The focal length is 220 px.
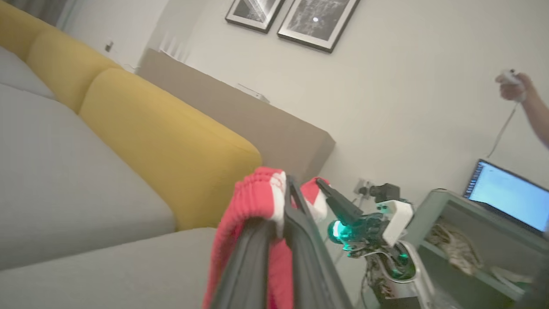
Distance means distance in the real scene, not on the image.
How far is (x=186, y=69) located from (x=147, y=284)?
1.358 m

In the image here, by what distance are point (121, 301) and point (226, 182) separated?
55.5 cm

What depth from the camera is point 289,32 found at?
1510mm

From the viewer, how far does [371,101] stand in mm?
1235

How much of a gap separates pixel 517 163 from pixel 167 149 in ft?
5.214

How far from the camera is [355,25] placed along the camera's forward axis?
1349 millimetres

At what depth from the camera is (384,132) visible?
3.869 feet

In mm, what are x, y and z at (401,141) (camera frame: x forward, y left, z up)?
(1138, -681, 72)

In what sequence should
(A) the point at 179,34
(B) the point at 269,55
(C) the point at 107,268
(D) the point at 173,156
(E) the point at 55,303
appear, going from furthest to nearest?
(A) the point at 179,34
(B) the point at 269,55
(D) the point at 173,156
(C) the point at 107,268
(E) the point at 55,303

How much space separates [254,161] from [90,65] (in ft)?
4.174

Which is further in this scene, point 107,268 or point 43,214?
point 43,214

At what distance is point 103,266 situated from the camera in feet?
1.276

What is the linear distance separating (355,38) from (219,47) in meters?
1.024

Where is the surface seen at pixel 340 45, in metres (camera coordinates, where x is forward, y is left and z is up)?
(1.365, -0.415, 0.683)

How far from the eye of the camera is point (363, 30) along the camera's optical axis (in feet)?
4.350

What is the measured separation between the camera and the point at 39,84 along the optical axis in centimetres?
127.0

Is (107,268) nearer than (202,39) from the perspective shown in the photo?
Yes

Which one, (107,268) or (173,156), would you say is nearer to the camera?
(107,268)

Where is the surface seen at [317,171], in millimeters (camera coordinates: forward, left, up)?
(1169, -234, -91)

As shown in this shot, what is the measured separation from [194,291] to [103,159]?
0.675 metres

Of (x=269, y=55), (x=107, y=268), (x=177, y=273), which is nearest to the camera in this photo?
(x=107, y=268)

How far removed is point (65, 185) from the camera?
0.569m

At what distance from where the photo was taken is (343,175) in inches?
48.06
